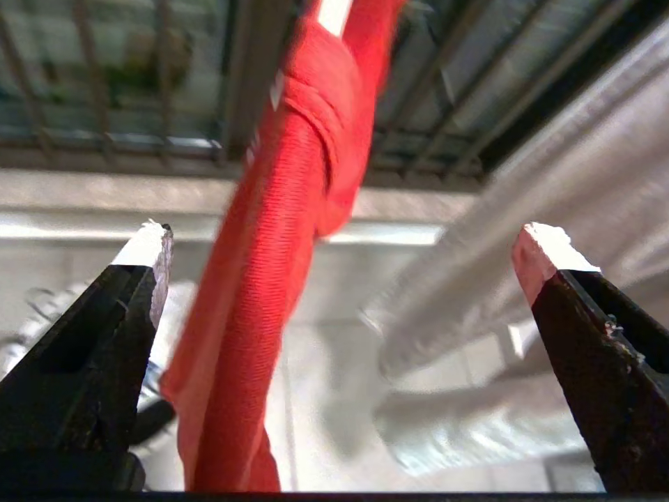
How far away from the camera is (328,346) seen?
1265 millimetres

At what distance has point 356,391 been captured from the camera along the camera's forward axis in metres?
1.249

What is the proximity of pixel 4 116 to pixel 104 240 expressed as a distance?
14.45 inches

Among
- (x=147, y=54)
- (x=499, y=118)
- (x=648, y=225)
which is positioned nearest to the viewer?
(x=648, y=225)

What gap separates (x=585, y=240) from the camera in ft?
1.697

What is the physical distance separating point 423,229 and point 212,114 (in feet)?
2.189

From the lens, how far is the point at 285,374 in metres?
1.209

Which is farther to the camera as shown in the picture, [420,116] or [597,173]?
[420,116]

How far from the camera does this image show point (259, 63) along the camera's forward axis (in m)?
0.823

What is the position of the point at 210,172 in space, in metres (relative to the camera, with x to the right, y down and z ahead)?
(-0.295, -0.184, 1.048)

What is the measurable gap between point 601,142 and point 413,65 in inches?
20.14

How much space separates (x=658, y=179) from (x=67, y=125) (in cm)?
103.1

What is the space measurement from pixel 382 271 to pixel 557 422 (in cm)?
85.6

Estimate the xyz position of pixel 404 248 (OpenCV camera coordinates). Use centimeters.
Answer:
(20.7, -0.7, 139.5)

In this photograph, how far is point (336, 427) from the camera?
1207 mm

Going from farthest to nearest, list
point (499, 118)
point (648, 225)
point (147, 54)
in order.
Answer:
point (499, 118), point (147, 54), point (648, 225)

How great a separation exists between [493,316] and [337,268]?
71.7 cm

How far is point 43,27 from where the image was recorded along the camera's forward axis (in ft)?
2.433

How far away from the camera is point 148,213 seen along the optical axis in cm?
103.0

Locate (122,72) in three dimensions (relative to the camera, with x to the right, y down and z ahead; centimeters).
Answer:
(-40.6, -34.0, 83.7)

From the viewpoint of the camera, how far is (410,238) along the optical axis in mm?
1339

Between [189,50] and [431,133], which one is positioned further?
[431,133]

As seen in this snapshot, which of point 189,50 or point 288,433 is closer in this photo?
point 189,50
